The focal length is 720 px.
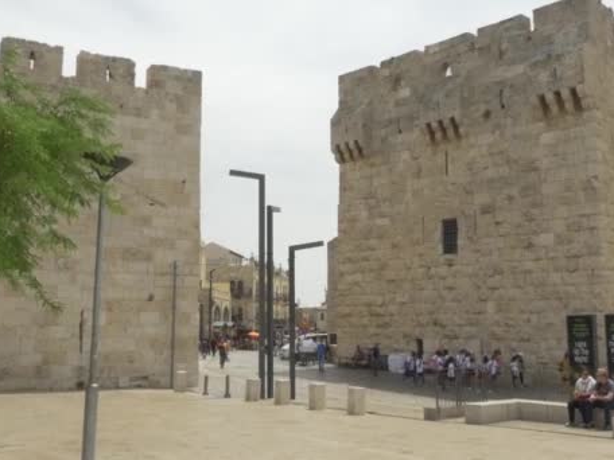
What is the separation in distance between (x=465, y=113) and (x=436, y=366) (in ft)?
27.1

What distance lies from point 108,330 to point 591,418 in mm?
11956

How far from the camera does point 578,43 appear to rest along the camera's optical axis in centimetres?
2005

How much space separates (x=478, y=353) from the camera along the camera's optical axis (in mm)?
22026

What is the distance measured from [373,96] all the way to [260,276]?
12482 millimetres

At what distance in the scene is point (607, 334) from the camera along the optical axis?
13760mm

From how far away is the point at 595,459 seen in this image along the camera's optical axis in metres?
8.59

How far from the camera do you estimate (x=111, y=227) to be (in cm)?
1881

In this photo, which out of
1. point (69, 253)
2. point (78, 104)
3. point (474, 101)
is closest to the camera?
point (78, 104)

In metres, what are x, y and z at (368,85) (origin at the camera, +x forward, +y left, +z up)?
(26.89, -2.30, 5.42)

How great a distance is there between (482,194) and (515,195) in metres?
1.22

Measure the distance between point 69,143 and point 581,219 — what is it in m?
15.9

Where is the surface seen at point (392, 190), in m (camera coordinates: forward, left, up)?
(25.61, -3.06, 1.42)

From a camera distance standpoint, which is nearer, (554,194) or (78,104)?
(78,104)

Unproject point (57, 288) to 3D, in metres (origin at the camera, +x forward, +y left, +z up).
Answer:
(18.17, 6.20, -1.46)

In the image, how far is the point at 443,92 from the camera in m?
24.1

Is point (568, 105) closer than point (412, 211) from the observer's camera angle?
Yes

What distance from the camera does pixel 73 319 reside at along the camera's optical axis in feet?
59.9

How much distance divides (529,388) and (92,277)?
12176 millimetres

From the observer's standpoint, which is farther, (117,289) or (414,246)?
(414,246)

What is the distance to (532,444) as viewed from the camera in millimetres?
9905

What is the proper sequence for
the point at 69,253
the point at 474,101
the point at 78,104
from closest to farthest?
the point at 78,104 → the point at 69,253 → the point at 474,101

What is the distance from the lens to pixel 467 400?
56.3 feet
